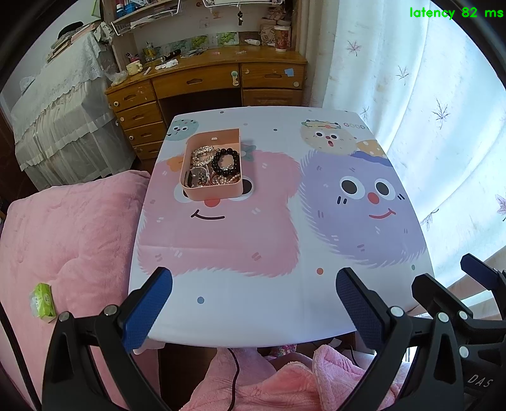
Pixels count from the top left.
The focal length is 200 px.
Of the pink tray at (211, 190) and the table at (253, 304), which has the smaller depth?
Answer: The table.
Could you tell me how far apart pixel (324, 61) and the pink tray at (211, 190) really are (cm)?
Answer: 72.5 cm.
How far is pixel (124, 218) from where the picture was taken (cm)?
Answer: 57.0 cm.
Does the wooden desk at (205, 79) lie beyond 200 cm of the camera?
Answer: No.
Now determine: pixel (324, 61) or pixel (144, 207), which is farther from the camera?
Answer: Pixel (324, 61).
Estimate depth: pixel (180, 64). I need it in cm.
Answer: 78.1 cm.
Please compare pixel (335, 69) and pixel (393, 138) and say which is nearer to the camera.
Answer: Pixel (393, 138).
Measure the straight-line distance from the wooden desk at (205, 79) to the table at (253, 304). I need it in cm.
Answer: 104.0 cm.
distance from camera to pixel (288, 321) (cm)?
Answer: 28.4 cm.
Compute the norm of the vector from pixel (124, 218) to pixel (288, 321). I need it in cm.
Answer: 60.1 cm.
